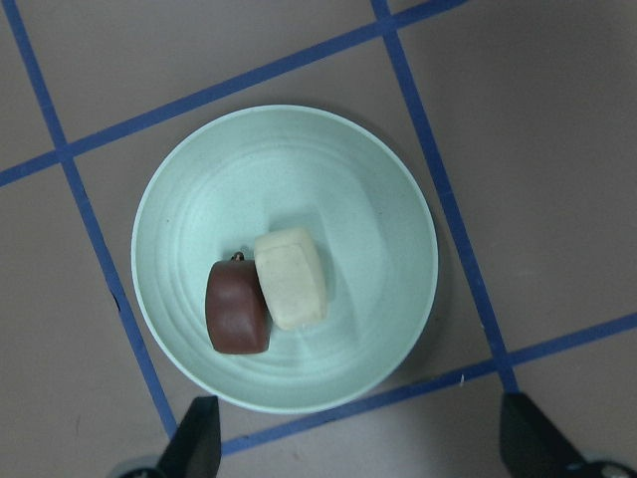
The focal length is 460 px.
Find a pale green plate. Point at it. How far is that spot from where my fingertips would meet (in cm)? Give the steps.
Where the fingertips would meet: pixel (356, 406), depth: about 16.0 cm
Pale green plate: pixel (262, 169), depth: about 31.4 cm
Forward = object depth - fingertip depth = 31.4 - 16.0 = 15.4 cm
Right of the fingertips: about -5.3 cm
Down from the fingertips: about -10.5 cm
Straight-line distance = sqrt(forward^2 + right^2 + down^2) = sqrt(15.4^2 + (-5.3)^2 + (-10.5)^2) = 19.4 cm
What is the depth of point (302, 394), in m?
0.313
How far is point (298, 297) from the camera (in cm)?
27.9
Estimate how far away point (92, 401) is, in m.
0.343
